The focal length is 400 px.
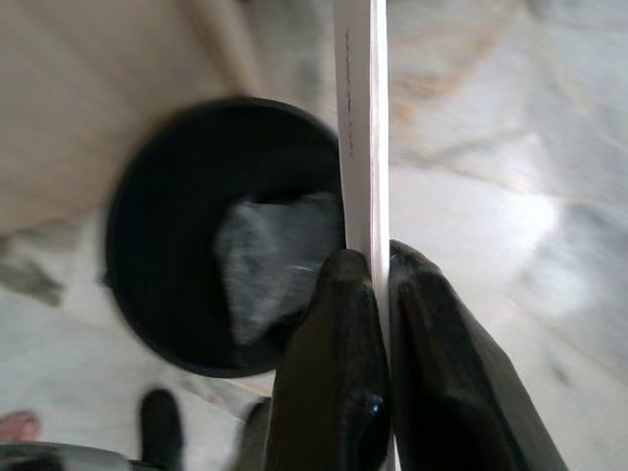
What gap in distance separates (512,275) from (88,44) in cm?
67.6

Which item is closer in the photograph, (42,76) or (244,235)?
(42,76)

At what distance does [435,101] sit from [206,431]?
2.339ft

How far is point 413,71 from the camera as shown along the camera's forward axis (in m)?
0.74

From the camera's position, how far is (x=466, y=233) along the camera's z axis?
27.19 inches

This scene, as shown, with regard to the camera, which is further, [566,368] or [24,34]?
[566,368]

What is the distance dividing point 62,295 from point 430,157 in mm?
739

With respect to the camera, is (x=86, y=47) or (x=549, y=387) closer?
(x=86, y=47)

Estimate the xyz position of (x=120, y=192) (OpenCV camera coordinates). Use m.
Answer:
(-0.206, -0.046, 0.428)

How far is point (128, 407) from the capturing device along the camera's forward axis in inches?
27.77

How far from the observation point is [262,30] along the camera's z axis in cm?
84.0

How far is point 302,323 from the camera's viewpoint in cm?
7.1

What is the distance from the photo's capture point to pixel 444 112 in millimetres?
720

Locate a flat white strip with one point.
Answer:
[360, 128]

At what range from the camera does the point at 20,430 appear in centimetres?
70.7

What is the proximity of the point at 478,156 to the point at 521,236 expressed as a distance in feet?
0.52

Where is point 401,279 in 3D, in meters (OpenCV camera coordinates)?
(0.017, 0.008, 0.073)

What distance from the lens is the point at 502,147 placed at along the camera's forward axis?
27.68 inches
